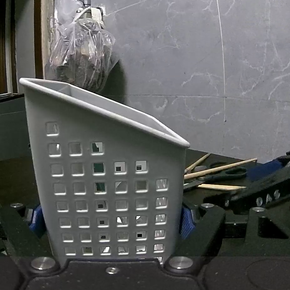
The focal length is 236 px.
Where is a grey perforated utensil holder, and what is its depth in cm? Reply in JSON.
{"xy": [106, 174], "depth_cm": 10.8}
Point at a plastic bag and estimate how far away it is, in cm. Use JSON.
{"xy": [81, 54], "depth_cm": 62.7}
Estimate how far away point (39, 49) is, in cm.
90.4
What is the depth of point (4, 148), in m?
1.145
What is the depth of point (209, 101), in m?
0.540
